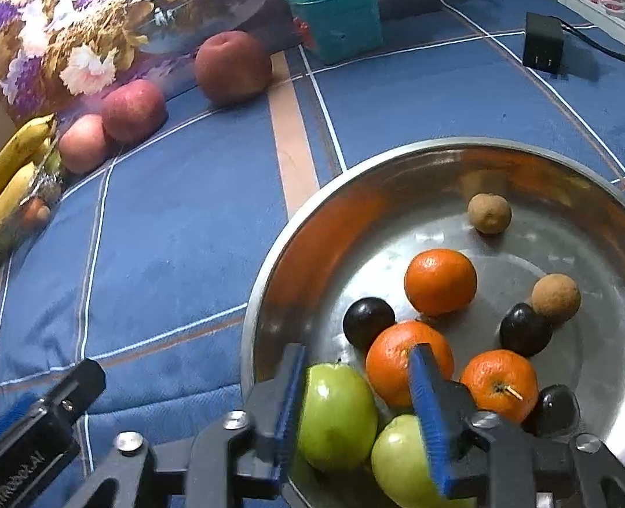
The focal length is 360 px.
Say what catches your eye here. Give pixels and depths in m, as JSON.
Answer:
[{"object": "steel bowl", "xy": [474, 143], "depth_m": 0.185}, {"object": "green apple", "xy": [337, 418], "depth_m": 0.133}, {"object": "orange", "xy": [440, 282], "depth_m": 0.153}]

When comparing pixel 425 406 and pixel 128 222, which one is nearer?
pixel 425 406

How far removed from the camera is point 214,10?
0.320 m

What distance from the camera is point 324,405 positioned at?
137 millimetres

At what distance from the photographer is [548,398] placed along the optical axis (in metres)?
0.121

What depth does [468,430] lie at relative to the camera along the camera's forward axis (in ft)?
0.214

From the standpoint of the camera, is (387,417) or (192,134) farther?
(192,134)

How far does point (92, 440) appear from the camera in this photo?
193mm

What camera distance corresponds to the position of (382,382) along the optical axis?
5.54 inches

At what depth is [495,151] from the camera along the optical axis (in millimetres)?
181

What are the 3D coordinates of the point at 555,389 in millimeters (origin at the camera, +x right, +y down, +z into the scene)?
(106, 61, 122)

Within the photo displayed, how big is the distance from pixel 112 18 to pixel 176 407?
0.406m

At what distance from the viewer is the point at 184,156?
30.7 centimetres

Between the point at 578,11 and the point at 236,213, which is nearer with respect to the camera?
the point at 236,213

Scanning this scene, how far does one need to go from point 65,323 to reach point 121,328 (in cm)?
8.1

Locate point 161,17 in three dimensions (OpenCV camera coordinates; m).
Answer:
(-0.180, -0.266, 0.312)

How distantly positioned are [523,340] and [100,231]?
345mm

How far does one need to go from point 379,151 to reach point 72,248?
0.304 meters
